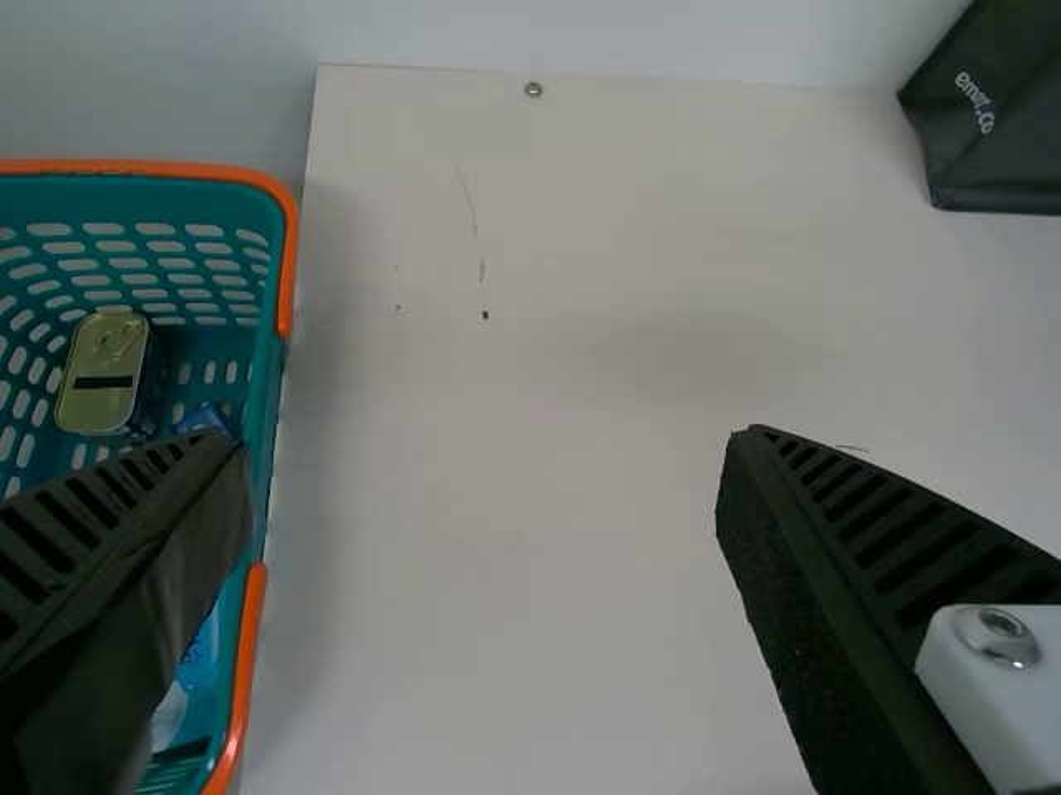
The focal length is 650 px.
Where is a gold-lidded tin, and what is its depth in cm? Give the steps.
Location: (111, 380)
Edge pixels: (101, 443), (123, 313)
Span in the image = √((123 − 101)² + (443 − 313)²) = 132 px
Actual span ≈ 10.2 cm
Depth = focal length × actual span / span in the image = 650 × 10.2 / 132 = 50.2 cm
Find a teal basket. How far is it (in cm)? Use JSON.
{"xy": [186, 247], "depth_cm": 45.7}
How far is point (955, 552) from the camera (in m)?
0.078
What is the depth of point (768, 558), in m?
0.093
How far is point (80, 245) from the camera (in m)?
0.449
